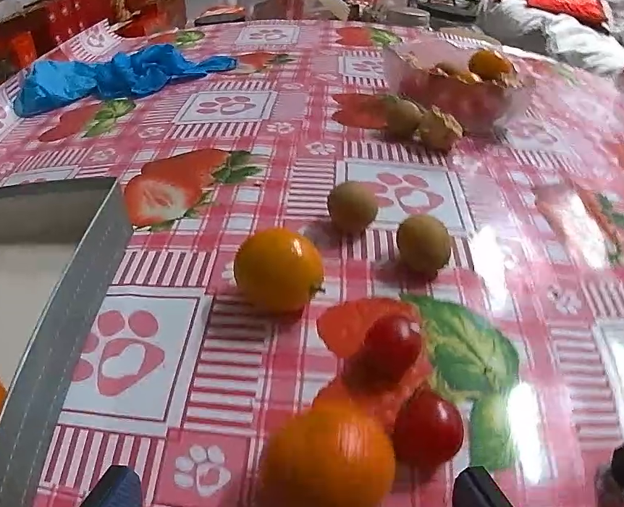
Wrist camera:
Q: From the camera's point of view, is the loose orange near column 329, row 461 or pixel column 458, row 43 farther away? Reply in plain English.
A: Pixel column 458, row 43, by depth.
Q: From where this photo was taken, how far away is pixel column 302, row 95, in millimetres? Reply in plain English.
A: Around 369mm.
Q: Estimate the extra distance from the camera to pixel column 157, row 355 compared with pixel column 371, row 497. Report lengths in millimetres. Reply in plain English.
A: 59mm.
Q: Pixel column 344, row 68 — depth, in millimetres? Reply in plain English.
A: 433mm.
Q: Say how far pixel column 200, row 122 is from pixel column 344, row 68. Report lengths in millimetres. Reply in plain English.
A: I get 181mm.
